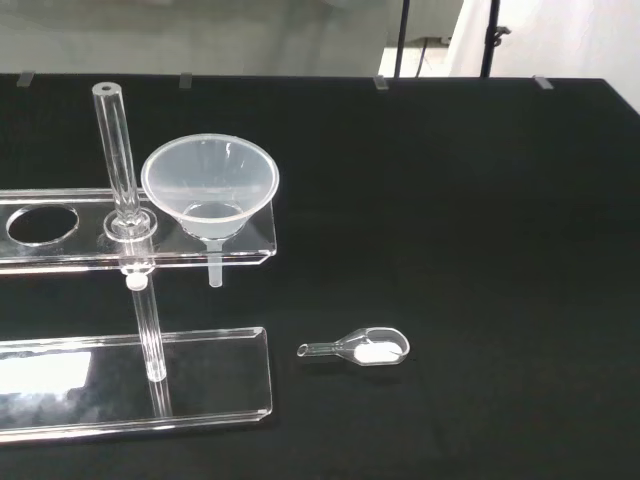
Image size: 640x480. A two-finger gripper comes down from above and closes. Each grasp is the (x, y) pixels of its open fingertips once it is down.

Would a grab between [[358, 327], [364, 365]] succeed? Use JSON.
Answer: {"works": true}

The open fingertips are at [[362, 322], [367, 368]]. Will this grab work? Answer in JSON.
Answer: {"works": true}

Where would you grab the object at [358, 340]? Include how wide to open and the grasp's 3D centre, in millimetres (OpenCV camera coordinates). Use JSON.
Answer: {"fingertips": [[368, 323], [371, 368]], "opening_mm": 54, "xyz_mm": [45, 100, 589]}

